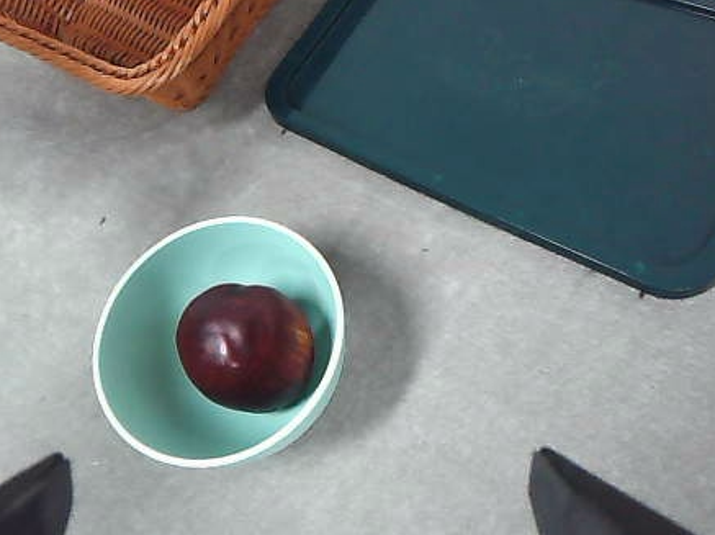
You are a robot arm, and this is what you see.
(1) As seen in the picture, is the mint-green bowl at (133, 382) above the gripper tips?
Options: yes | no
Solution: yes
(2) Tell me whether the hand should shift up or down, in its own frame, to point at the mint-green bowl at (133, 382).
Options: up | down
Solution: down
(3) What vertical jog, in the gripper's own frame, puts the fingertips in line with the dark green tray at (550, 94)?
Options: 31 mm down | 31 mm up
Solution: 31 mm up
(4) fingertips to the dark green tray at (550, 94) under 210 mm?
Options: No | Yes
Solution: No
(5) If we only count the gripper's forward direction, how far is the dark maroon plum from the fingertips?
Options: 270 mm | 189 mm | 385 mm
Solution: 189 mm
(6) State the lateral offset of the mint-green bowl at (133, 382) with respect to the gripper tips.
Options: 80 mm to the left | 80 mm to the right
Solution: 80 mm to the left
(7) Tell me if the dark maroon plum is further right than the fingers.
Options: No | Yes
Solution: No
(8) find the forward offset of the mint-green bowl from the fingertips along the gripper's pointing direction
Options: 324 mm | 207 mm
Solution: 207 mm
